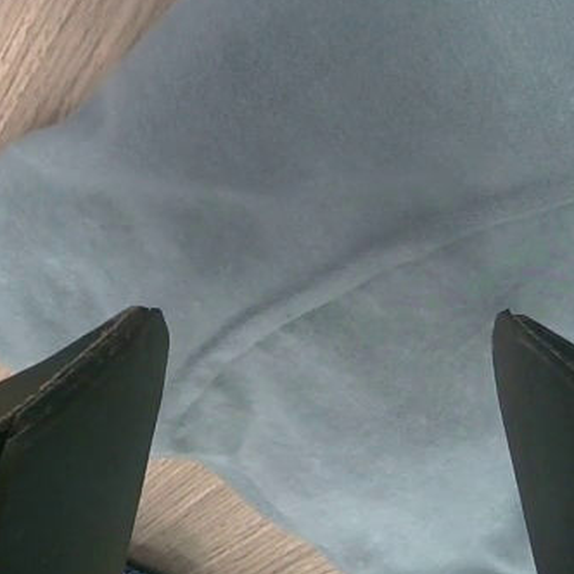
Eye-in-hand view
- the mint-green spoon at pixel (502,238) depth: Not in frame.
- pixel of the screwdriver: Not in frame.
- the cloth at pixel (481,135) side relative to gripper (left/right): Right.
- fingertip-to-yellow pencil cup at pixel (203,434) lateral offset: Not in this picture.
